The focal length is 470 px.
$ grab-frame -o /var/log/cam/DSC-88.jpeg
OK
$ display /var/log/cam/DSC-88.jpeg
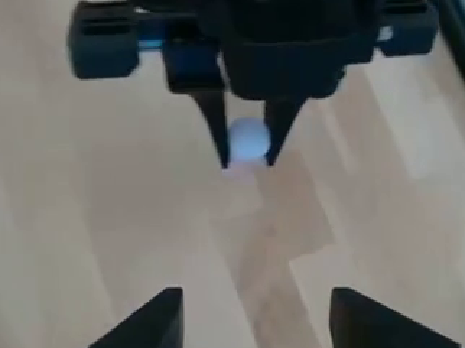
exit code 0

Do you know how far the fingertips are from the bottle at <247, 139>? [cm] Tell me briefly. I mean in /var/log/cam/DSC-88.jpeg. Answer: 18.9 centimetres from the fingertips.
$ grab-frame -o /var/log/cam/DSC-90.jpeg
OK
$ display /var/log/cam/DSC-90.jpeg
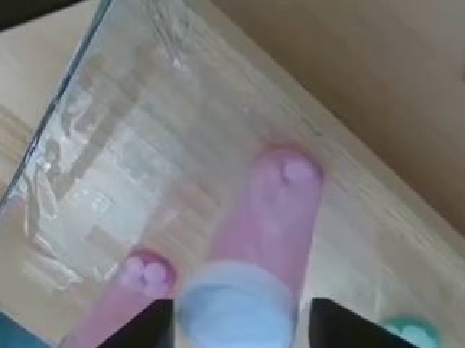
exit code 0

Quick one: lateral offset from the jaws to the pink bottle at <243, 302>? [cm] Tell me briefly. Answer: It comes to 0.3 centimetres left.
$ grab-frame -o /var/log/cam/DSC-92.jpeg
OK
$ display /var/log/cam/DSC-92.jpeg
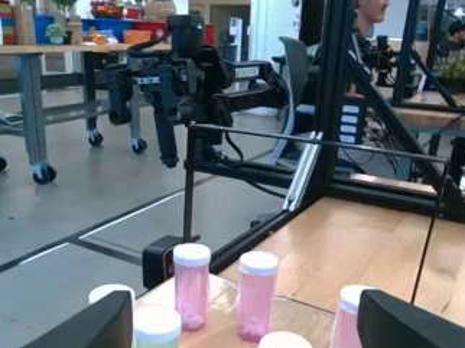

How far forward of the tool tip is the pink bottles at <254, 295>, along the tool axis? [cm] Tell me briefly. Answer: Roughly 19.9 centimetres ahead of the tips.
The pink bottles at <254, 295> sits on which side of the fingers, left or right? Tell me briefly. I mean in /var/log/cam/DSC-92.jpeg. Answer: Right, no doubt.
